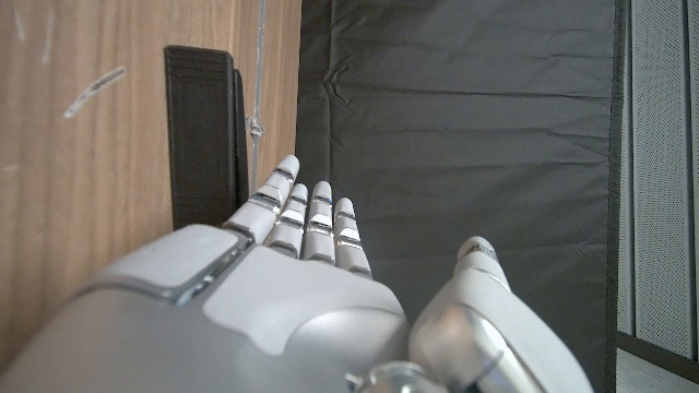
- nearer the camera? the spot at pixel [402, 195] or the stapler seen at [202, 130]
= stapler seen at [202, 130]
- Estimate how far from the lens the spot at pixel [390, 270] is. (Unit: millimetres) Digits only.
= 595
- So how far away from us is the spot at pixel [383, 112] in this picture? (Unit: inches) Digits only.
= 23.4
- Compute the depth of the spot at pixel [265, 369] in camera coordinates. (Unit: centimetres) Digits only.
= 5.0
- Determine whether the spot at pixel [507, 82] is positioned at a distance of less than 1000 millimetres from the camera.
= Yep.
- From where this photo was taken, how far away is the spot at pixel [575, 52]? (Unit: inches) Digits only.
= 25.4
